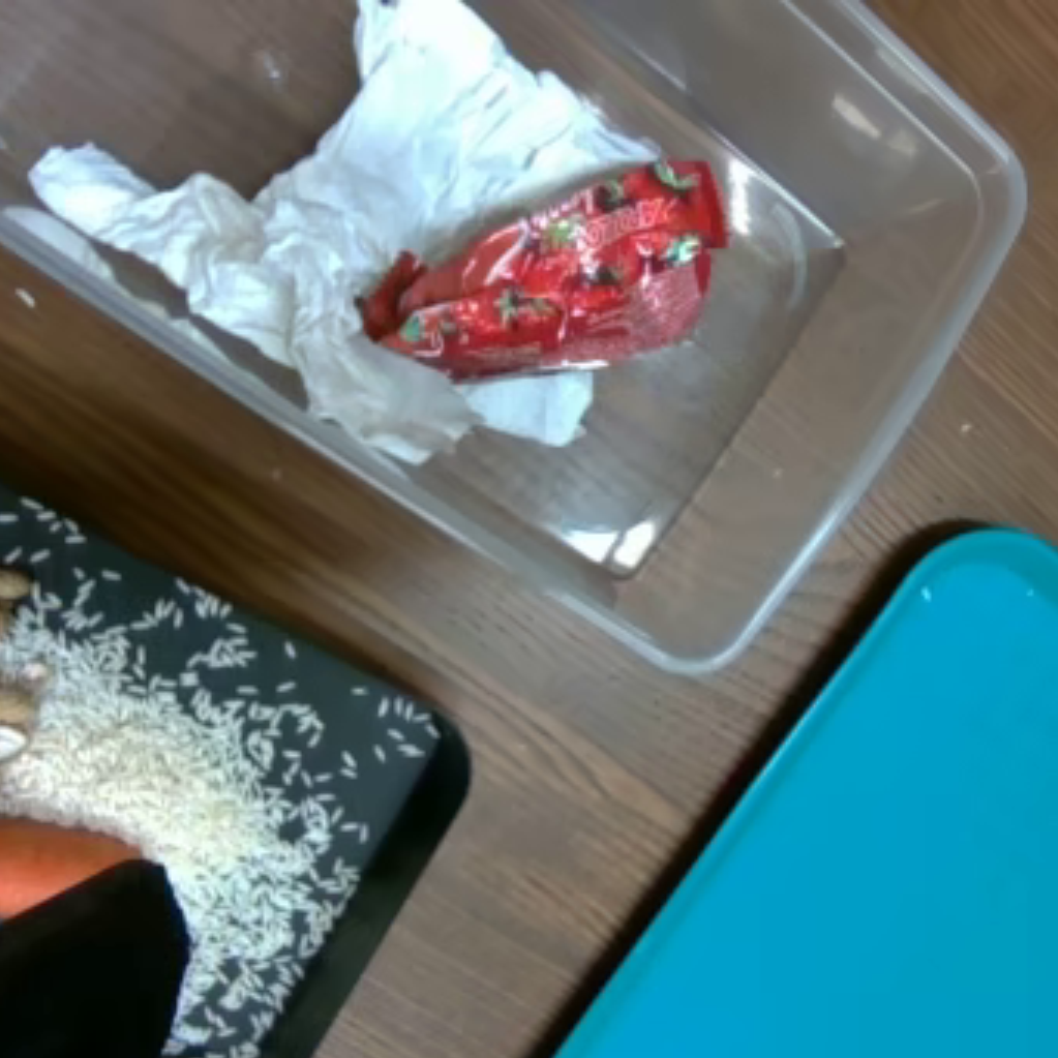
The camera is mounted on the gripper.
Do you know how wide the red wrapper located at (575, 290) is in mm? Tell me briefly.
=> Width-wise, the red wrapper located at (575, 290) comes in at 46 mm.
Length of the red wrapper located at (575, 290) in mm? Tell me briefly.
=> The real-world length of the red wrapper located at (575, 290) comes to approximately 114 mm.
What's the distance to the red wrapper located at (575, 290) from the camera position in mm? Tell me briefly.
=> Along the camera's viewing axis, the red wrapper located at (575, 290) is 308 mm out.
